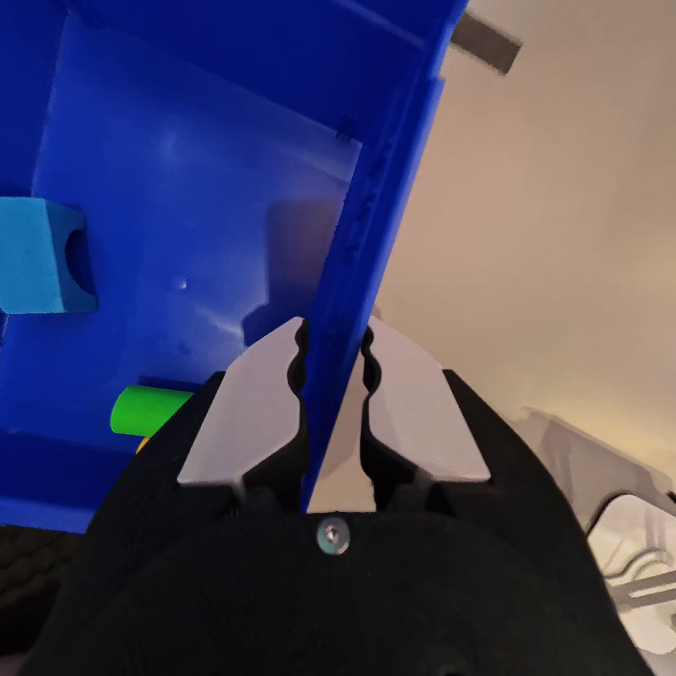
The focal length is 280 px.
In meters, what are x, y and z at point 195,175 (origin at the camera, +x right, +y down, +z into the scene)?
(-0.093, -0.107, 0.186)

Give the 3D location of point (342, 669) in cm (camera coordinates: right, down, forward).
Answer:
(0.1, 4.4, 3.7)

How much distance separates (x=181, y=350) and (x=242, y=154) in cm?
13.9

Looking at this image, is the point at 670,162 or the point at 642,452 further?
the point at 642,452

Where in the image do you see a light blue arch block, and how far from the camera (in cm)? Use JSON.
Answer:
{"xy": [40, 256], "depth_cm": 15.2}

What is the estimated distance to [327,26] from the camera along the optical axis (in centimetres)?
13.0

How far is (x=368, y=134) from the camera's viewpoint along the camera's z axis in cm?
18.2

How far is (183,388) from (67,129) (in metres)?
0.172

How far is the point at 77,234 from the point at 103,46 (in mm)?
110

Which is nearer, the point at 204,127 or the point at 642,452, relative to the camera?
the point at 204,127

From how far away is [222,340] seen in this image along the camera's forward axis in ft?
0.663

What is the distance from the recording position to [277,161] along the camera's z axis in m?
0.192

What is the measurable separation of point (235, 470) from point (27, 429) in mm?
225

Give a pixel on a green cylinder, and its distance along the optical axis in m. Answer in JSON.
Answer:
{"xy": [146, 409], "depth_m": 0.173}

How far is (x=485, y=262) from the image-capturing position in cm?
22.9

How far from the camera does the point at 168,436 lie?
2.87 inches

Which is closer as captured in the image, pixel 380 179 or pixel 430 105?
pixel 430 105

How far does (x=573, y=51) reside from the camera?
0.706ft

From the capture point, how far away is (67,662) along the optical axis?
3.8 cm
